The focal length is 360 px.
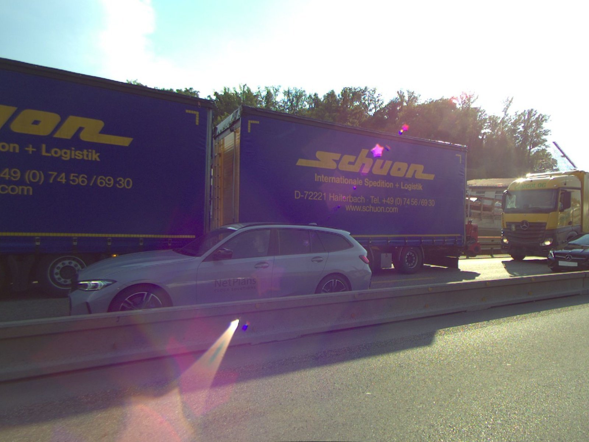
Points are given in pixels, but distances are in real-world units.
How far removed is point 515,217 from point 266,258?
1439 centimetres

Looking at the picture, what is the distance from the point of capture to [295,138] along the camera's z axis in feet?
29.4

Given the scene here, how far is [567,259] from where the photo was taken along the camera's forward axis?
11.5 meters

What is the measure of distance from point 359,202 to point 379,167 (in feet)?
3.96

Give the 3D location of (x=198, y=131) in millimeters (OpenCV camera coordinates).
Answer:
(-2024, -1835, 7907)

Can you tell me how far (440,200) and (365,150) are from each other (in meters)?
3.24

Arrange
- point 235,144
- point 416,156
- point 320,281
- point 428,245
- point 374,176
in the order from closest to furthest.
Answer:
point 320,281 → point 235,144 → point 374,176 → point 416,156 → point 428,245

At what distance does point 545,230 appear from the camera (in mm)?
14431

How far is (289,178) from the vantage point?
352 inches

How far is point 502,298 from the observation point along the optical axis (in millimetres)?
6718

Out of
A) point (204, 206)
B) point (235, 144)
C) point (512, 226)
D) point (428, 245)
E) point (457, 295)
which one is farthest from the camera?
point (512, 226)

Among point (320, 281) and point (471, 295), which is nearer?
point (320, 281)

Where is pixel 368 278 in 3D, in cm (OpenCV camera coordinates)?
(130, 97, 626)

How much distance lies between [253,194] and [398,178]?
460cm

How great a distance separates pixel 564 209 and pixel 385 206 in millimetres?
9949

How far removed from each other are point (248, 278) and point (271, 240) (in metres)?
0.90

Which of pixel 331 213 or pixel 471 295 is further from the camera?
pixel 331 213

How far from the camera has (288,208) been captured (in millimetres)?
8888

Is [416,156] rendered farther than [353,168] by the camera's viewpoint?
Yes

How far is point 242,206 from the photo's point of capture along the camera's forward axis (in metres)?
8.40

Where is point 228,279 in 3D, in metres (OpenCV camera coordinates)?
(-0.92, 0.78, 5.11)

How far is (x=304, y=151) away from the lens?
9.08m

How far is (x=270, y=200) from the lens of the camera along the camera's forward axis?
8675 mm
